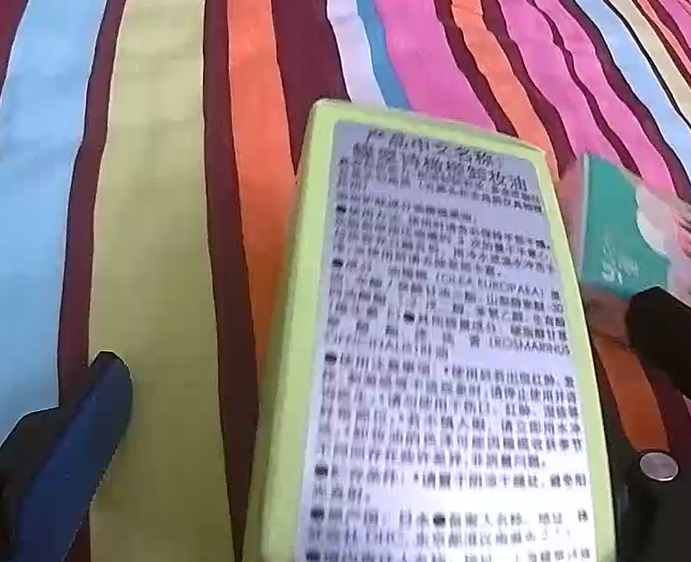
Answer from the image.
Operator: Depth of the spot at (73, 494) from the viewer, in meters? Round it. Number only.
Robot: 0.08
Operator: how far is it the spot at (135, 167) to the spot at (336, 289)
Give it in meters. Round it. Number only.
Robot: 0.09
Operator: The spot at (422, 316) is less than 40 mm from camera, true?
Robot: nope
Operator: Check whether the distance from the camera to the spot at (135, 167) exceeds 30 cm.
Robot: nope
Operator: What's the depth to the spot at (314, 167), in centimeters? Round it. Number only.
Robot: 9
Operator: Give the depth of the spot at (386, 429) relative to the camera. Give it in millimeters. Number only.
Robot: 66
